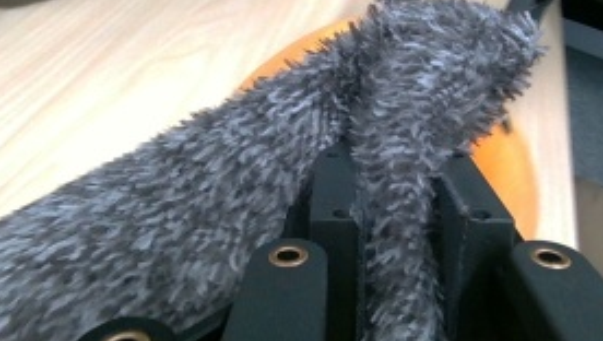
Input: Hey, which is nearer the camera, the spot at (162, 18) or the spot at (33, 101)?
Output: The spot at (33, 101)
Input: From the spot at (451, 99), how far is the spot at (335, 189)?
Output: Roughly 3.9 cm
Input: how far away is the spot at (451, 99) from the camera in this shot
Output: Roughly 10.5 cm
Input: Estimate, in the real 3D scene, the distance from the spot at (162, 18) to the spot at (355, 234).
Output: Roughly 29.2 cm
Input: Which is the more distant of the spot at (398, 101) and the spot at (355, 234)?
Output: The spot at (398, 101)
Input: Where along the depth axis is the spot at (335, 189), counting from the camera?
Output: Roughly 8.7 cm
Input: How far is the spot at (320, 280) from where the picture was taken?
Output: Roughly 6.7 cm
